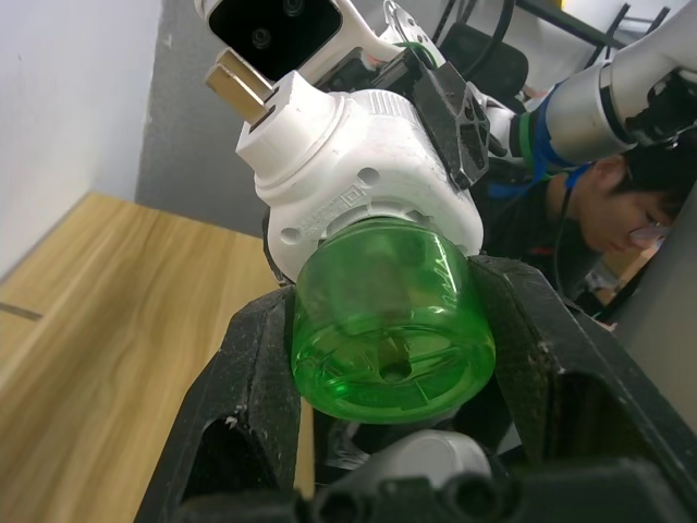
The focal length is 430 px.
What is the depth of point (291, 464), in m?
0.081
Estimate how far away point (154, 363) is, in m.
0.330
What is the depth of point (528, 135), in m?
0.330
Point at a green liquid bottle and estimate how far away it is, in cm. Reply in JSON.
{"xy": [393, 328], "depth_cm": 8.1}
